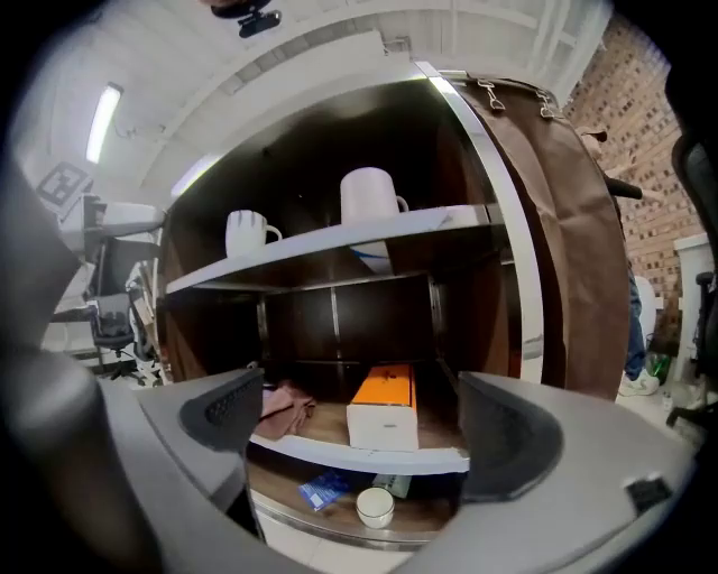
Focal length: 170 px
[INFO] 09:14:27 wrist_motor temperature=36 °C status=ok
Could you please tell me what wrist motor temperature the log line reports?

36 °C

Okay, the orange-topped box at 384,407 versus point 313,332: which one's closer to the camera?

The orange-topped box at 384,407

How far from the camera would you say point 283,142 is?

255 mm

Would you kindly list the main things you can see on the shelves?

There are two light-coloured mugs, a box, a crumpled cloth, a small pale cup and a blue packet.

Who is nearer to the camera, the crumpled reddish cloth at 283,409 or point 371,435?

Point 371,435

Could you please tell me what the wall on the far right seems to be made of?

It seems to be made of brick or small brick-like tiles.

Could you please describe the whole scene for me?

A gripper with two open jaws faces a dark shelving unit that holds mugs, a box, a cloth and a few small items. A brown cover hangs by metal clips on the right side of the unit. Behind it is a bright room with white ceiling beams, an office chair on the left and a person partly visible on the right.

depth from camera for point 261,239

281 mm

